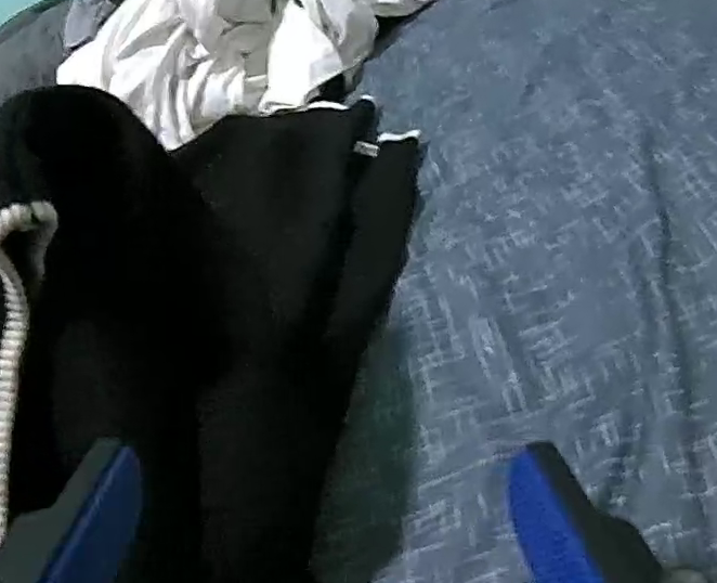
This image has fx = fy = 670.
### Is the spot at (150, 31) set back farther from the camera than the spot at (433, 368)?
Yep.

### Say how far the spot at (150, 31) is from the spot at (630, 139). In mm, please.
About 388 mm.

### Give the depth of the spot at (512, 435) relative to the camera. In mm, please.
About 221 mm.

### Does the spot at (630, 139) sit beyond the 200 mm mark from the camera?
Yep.

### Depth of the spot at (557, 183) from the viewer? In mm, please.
About 299 mm.

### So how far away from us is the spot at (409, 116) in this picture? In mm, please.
About 414 mm.

